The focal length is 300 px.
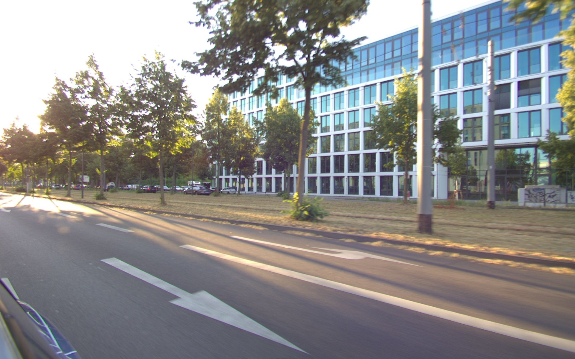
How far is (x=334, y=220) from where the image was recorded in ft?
36.8

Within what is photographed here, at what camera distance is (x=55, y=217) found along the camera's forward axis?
13577 millimetres

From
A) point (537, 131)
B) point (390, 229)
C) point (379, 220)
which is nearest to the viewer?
point (390, 229)

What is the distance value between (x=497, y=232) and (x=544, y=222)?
3.48 m

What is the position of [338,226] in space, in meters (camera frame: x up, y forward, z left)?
(-1.33, 8.57, -1.59)

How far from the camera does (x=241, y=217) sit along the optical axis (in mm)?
11084

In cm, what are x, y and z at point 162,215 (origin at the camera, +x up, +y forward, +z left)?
(-163, 1357, 549)

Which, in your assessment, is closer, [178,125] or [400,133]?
[178,125]

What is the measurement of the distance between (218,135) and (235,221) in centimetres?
2260

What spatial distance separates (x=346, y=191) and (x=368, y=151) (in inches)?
282

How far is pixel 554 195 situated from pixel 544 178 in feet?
49.9

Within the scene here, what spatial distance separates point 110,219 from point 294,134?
16711 mm

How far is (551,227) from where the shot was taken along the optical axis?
9151 mm

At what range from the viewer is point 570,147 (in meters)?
20.8

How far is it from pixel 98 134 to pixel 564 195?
1372 inches

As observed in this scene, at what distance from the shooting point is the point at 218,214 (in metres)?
12.8

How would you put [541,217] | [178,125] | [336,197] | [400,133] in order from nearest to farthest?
[541,217] < [178,125] < [400,133] < [336,197]

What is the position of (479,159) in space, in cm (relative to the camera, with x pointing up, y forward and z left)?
(230, 3757, -2475)

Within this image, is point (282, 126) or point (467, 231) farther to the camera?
point (282, 126)

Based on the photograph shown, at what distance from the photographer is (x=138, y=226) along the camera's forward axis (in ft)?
33.2

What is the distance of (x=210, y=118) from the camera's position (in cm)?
3055

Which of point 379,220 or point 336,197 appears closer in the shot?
point 379,220

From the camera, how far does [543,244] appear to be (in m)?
6.21
